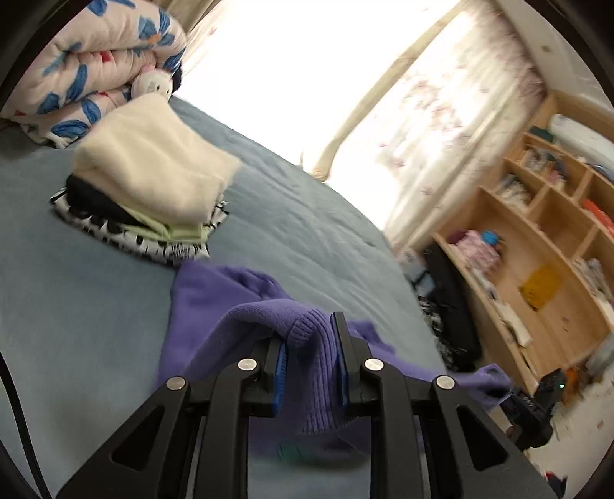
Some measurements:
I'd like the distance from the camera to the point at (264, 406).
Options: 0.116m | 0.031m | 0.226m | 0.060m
0.060m

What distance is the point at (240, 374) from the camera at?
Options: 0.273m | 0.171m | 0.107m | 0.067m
0.067m

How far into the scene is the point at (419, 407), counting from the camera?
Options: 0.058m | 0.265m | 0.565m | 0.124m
0.058m

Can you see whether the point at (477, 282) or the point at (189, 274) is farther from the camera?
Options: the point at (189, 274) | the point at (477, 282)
the point at (477, 282)

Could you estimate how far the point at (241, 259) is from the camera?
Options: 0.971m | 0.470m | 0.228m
0.470m

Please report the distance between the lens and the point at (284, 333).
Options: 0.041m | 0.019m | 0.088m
0.088m

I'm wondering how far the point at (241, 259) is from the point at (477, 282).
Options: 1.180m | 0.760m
1.180m

